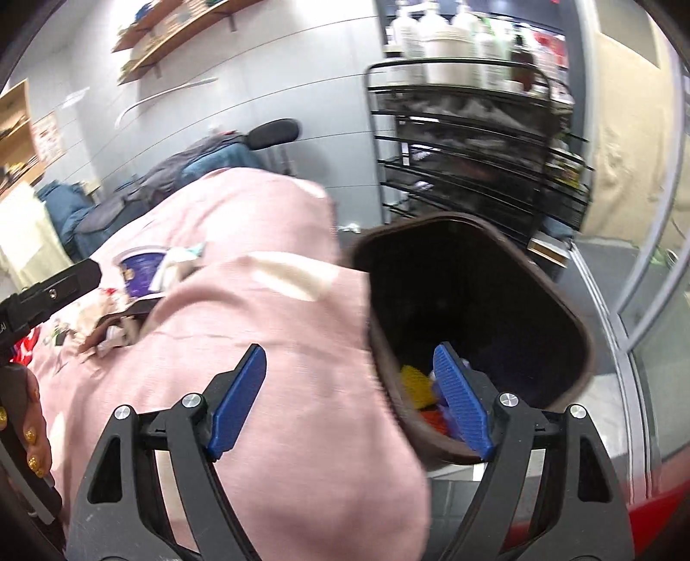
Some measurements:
Seen from the camera, which is farther off, the dark brown plastic bin near (574, 328) or the spot at pixel (451, 166)? Answer in JSON.
=> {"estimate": "spot at pixel (451, 166)"}
How far does the camera sit from the spot at pixel (496, 119)? Use mm. A rough figure will do. Answer in JSON.
=> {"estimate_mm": 389}
What's the length of the vector from the dark brown plastic bin near (574, 328) to the spot at pixel (347, 360)? Use mm. A rough figure will do. Answer in JSON.
=> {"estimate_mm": 229}
Seen from the camera, which is farther off, the spot at pixel (184, 205) or the spot at pixel (347, 360)? Answer in JSON.
=> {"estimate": "spot at pixel (184, 205)"}
